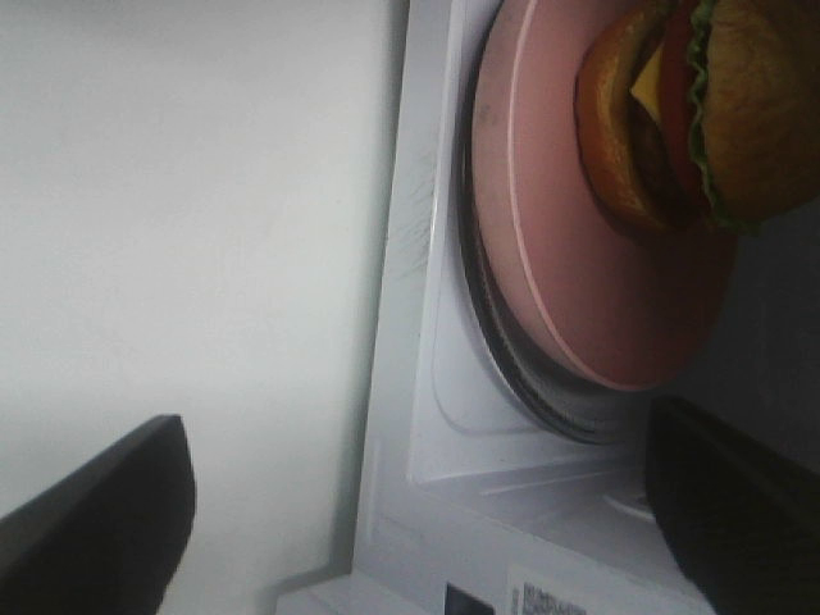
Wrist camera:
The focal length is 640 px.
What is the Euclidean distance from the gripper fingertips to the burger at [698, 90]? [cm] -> Approx. 20.4 centimetres.
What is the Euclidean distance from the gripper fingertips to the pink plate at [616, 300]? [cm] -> Approx. 22.7 centimetres.
